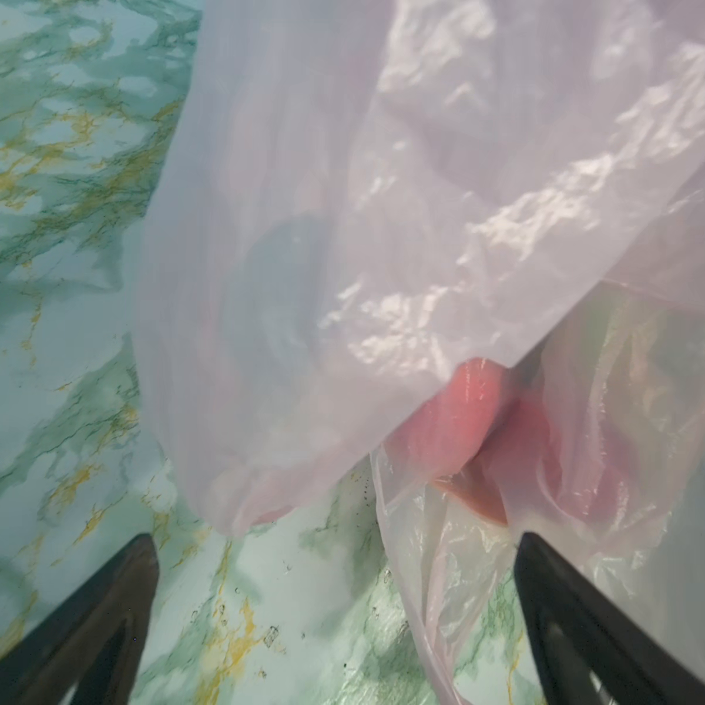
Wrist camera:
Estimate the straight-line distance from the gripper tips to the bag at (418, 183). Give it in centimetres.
8.0 centimetres
